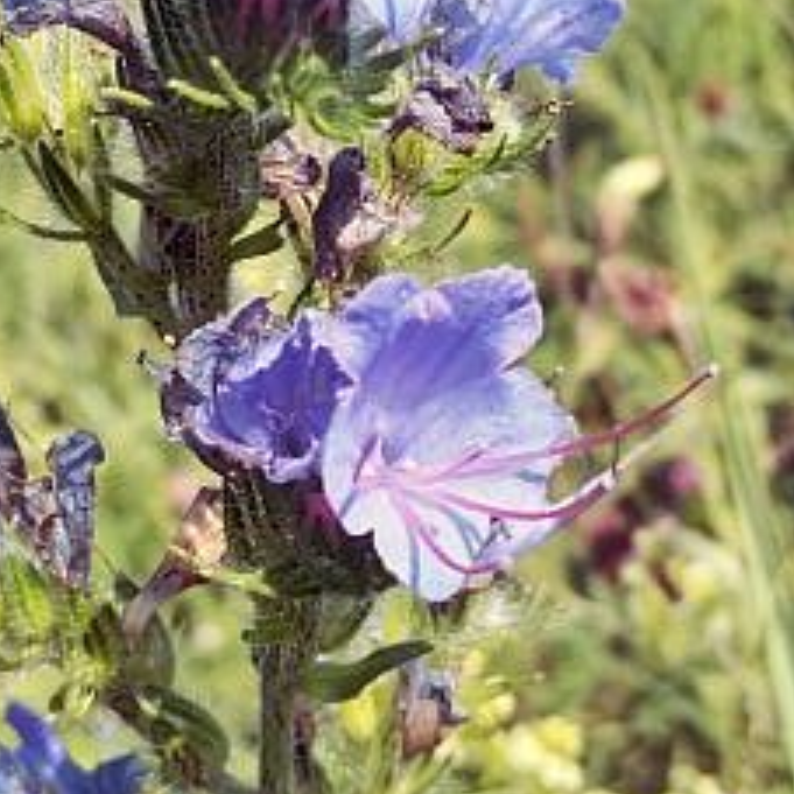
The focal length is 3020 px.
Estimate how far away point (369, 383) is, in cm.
23.0
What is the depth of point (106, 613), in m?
0.259
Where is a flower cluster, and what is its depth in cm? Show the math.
Pixel: (397, 421)
Edge pixels: (176, 362), (610, 477)
Size in pixels = sqrt((610 - 176)**2 + (477 - 362)**2) = 449 px
Real size ~ 3.5 cm
Depth = focal length * real size / size in pixels = 3020 * 3.5 / 449 = 23.5 cm
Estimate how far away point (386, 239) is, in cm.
24.7
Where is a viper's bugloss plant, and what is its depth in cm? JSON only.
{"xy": [299, 438], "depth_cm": 23.6}
